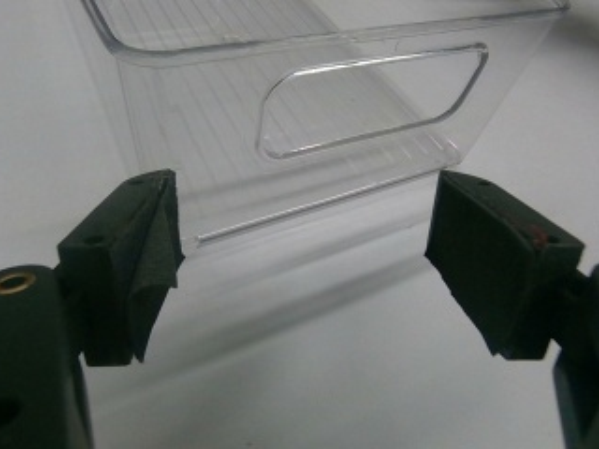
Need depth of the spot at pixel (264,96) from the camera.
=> Depth: 107 mm.
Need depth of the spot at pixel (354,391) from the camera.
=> Depth: 131 mm.
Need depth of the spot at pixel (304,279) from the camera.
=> Depth: 153 mm.
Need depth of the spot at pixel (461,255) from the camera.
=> Depth: 98 mm.
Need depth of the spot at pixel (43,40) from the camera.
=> Depth: 213 mm.
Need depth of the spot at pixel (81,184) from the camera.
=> Depth: 160 mm.
